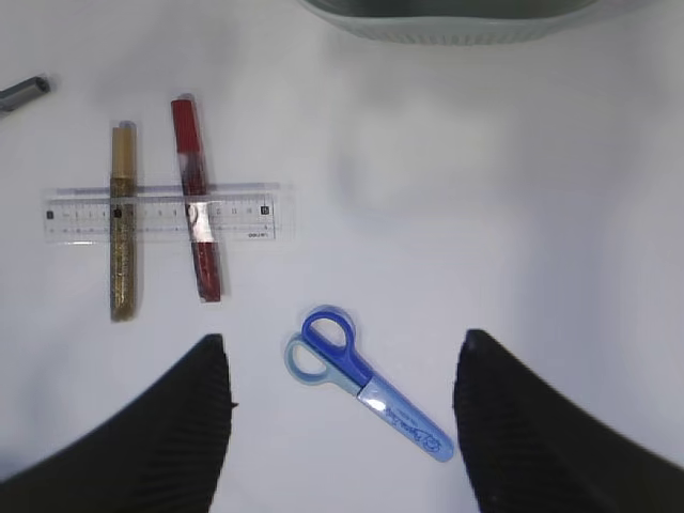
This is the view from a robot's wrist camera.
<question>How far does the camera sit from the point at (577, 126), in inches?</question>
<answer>11.5 inches</answer>
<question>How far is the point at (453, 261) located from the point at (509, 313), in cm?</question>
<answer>4.5 centimeters</answer>
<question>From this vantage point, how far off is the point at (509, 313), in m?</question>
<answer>0.313 meters</answer>
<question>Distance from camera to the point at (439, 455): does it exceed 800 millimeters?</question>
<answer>nope</answer>
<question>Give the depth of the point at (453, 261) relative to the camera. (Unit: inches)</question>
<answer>12.4 inches</answer>
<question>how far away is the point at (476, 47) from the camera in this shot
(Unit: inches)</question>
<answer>11.8 inches</answer>
